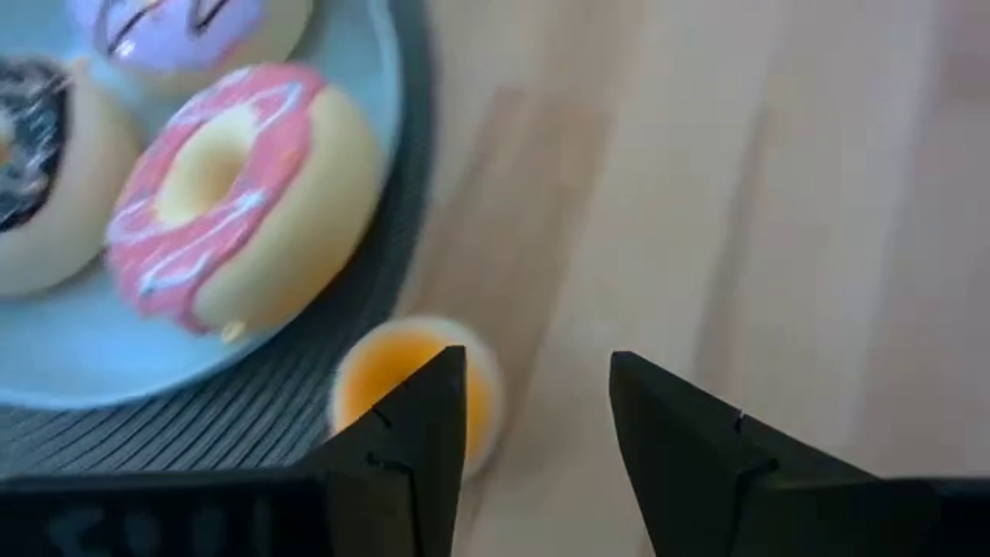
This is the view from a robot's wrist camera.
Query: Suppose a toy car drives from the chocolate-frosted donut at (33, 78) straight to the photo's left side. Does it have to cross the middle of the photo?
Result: no
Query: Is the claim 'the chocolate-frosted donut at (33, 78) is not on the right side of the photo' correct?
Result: yes
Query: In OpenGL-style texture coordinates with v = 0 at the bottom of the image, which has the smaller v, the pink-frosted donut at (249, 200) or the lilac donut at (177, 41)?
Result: the pink-frosted donut
